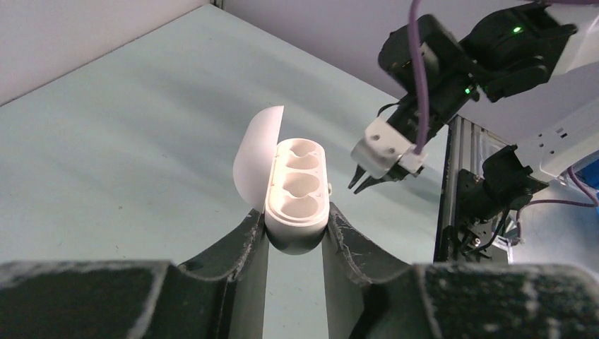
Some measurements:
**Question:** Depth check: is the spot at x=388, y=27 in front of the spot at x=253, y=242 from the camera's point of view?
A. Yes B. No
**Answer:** B

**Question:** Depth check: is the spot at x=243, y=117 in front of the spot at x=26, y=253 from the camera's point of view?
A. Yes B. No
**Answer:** B

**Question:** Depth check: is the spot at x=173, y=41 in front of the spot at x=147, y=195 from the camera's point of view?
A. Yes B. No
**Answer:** B

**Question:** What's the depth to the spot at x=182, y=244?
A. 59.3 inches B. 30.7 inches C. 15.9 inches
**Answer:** C

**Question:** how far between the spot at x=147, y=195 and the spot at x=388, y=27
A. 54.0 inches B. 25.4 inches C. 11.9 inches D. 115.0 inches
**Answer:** B

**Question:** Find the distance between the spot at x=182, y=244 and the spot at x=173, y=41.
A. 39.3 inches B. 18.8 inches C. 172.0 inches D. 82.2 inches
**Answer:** B

